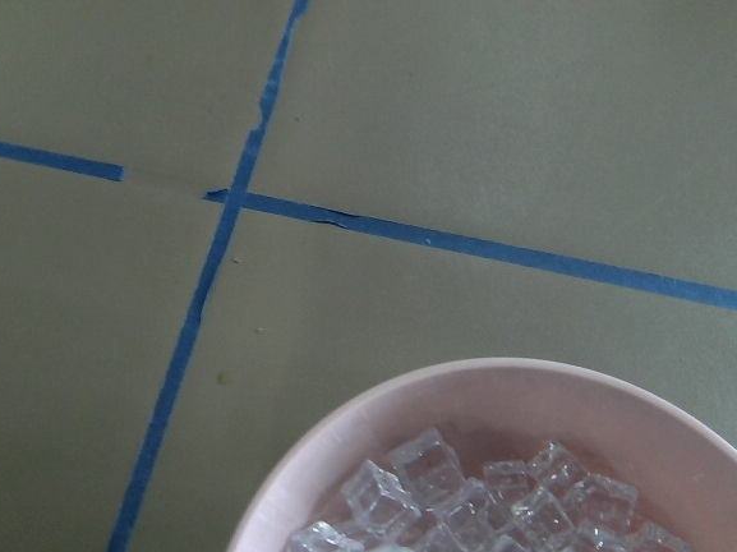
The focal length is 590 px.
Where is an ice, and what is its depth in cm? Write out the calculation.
Location: (383, 507)
Edges: (355, 475), (403, 530)
Size in the image = sqrt((403 - 355)^2 + (530 - 475)^2) = 73 px
True size: about 3.0 cm
Depth = focal length * true size / size in the image = 590 * 3.0 / 73 = 24.2 cm
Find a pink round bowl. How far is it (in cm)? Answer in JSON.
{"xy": [497, 408], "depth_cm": 23.1}
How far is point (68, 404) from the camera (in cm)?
31.7
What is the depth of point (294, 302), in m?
0.32
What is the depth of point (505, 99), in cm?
34.6
